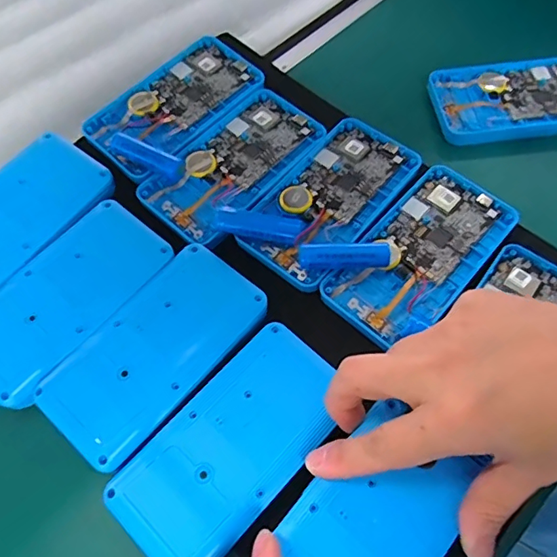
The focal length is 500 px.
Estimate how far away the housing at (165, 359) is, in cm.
26.3
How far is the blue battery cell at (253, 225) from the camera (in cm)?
29.4
